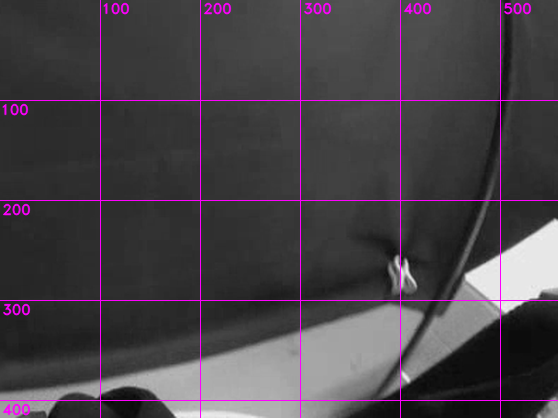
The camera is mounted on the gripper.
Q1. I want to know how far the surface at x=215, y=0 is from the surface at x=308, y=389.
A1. Approximately 1.107 m.

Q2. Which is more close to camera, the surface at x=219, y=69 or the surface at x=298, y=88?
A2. The surface at x=219, y=69.

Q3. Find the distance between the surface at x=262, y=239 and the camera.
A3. Approximately 1.070 m.

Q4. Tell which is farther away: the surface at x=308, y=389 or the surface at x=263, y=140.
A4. The surface at x=308, y=389.

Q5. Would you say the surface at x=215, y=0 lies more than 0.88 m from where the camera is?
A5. No.

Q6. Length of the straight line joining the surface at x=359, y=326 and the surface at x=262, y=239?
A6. Approximately 0.637 m.

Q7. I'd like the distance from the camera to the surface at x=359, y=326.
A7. Approximately 1.482 m.

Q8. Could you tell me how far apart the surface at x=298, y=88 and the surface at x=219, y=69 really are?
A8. Approximately 0.183 m.

